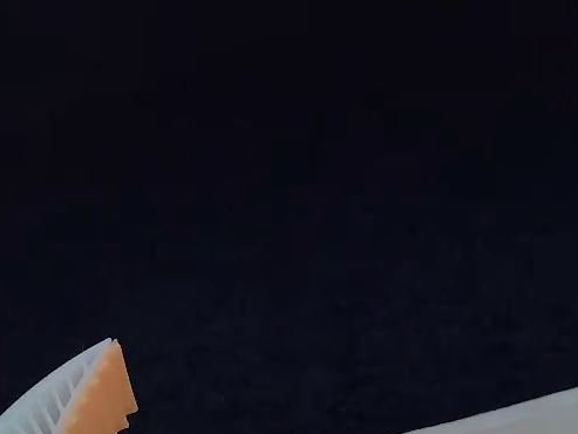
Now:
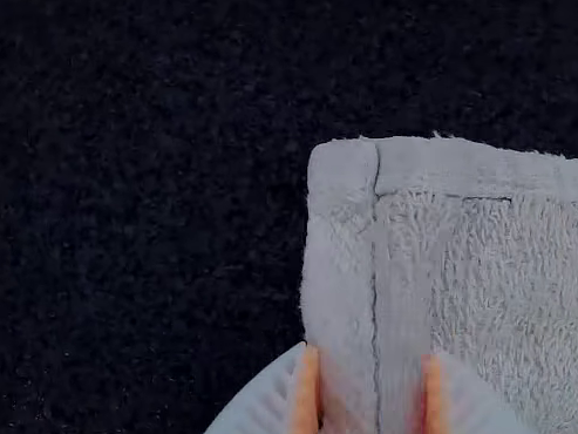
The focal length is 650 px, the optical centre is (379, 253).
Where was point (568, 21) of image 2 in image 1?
[308, 375]
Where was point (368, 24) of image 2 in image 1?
[210, 398]
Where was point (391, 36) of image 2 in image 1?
[220, 403]
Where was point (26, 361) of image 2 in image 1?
out of view
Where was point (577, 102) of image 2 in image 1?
[311, 419]
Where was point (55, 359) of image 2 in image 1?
out of view
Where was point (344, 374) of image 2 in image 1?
out of view
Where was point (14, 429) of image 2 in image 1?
out of view
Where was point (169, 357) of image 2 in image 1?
out of view
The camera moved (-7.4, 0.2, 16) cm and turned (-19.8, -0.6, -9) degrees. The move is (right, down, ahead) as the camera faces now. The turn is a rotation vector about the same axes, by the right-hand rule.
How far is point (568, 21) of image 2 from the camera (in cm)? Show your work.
Same point in image 1: (308, 375)
Lens distortion: too large to triangulate
Estimated depth ≈ 13.6 cm
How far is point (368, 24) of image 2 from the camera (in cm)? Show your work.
Same point in image 1: (210, 398)
Lens distortion: too large to triangulate
Estimated depth ≈ 12.7 cm
